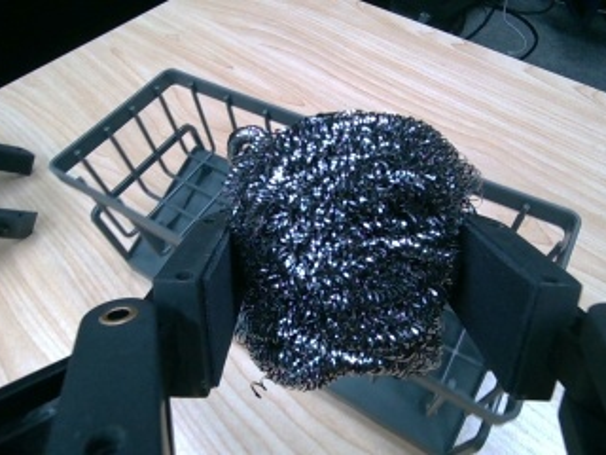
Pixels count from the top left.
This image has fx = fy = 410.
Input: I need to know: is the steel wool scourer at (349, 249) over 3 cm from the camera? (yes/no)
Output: yes
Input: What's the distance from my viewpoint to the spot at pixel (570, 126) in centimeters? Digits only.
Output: 32.7
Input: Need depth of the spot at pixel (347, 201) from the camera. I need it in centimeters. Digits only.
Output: 7.8
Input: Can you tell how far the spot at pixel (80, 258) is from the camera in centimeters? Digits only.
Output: 30.1
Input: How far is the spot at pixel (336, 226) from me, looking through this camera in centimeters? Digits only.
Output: 7.7
